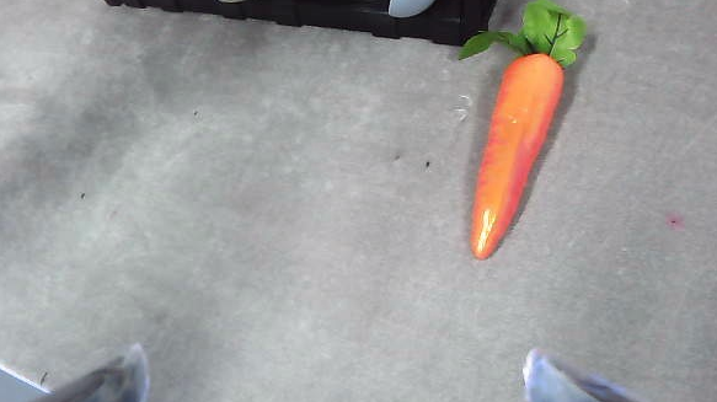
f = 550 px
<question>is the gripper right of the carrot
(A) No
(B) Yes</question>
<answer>(A)</answer>
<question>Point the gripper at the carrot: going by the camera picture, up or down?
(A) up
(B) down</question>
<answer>(A)</answer>
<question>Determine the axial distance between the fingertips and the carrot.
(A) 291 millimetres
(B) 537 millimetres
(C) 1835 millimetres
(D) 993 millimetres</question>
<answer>(A)</answer>
